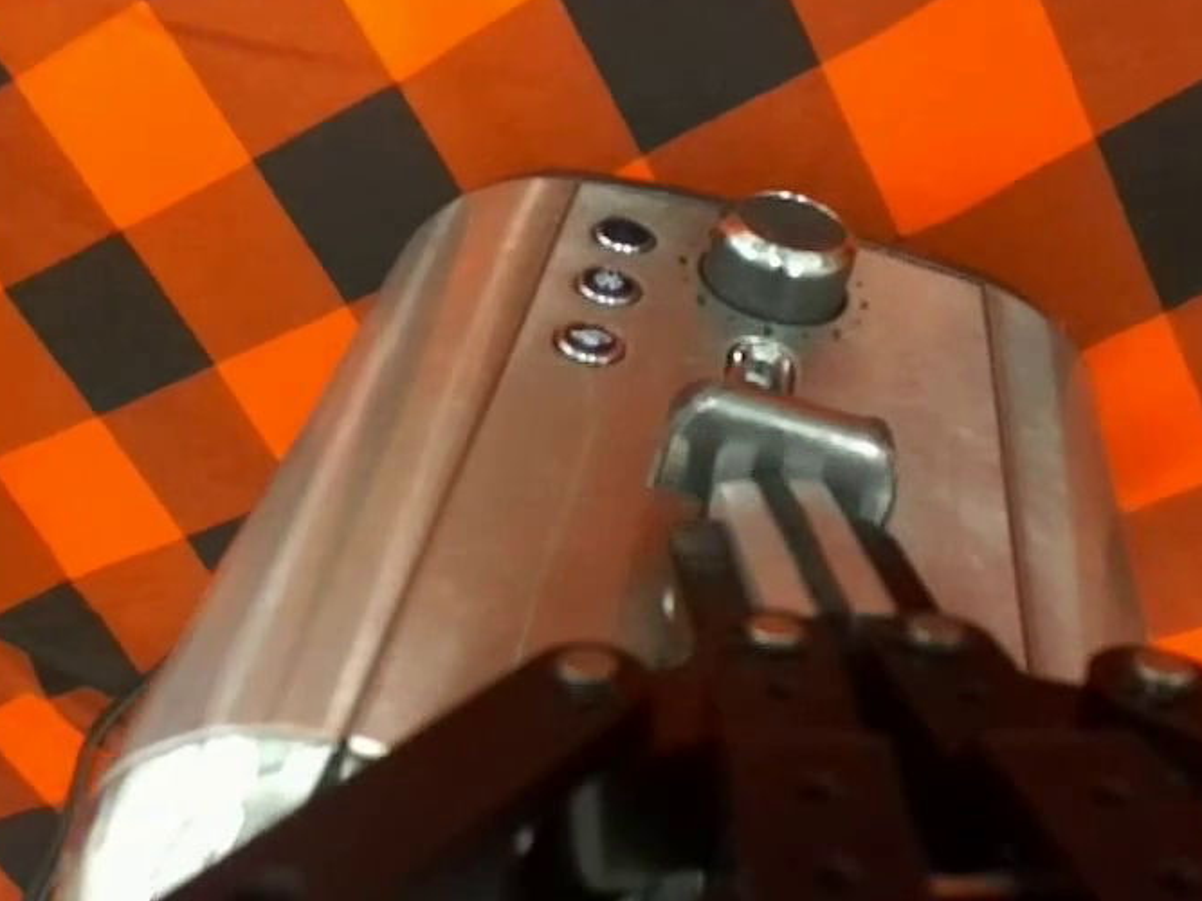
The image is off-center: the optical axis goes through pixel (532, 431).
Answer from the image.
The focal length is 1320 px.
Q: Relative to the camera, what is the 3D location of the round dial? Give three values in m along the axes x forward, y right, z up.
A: (0.228, 0.043, 0.029)
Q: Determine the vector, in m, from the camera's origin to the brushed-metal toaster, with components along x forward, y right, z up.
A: (0.191, -0.008, -0.010)
